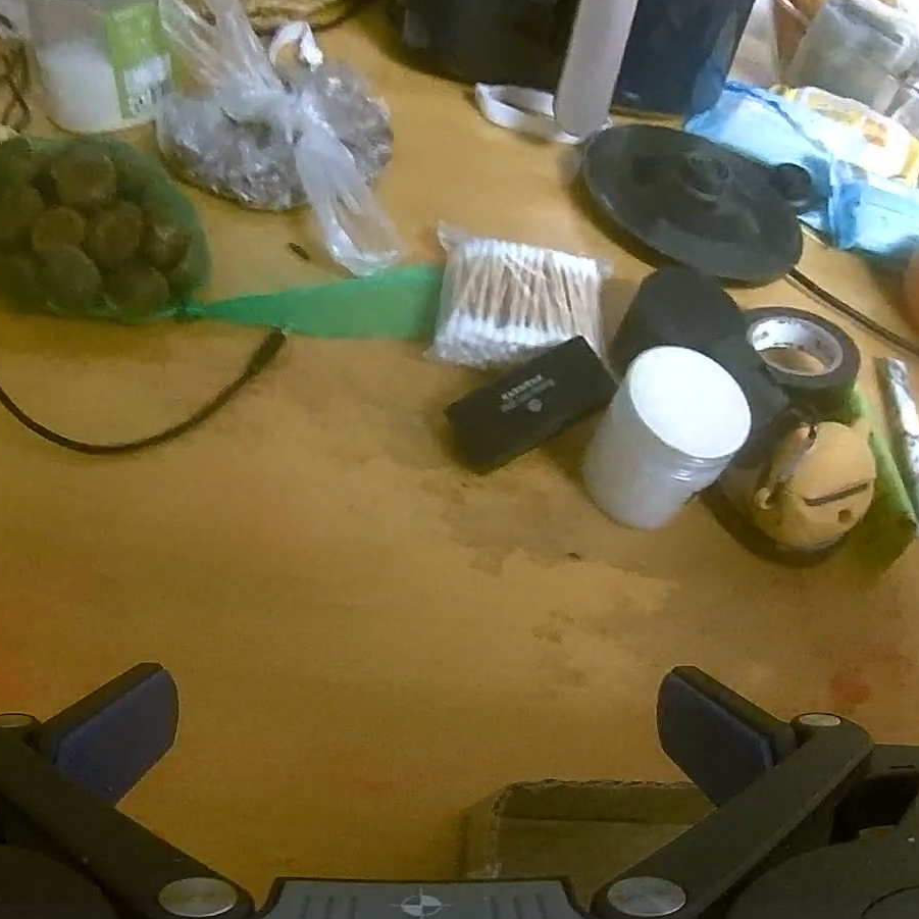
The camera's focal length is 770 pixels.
Turn the photo upside down with a half-turn. Is the white-lidded jar then to the right or left of the black tape roll?
[a] right [b] left
[a]
If I poke the right side of the black tape roll, as seen in the image, does it move closer to the white-lidded jar?
[a] yes [b] no
[a]
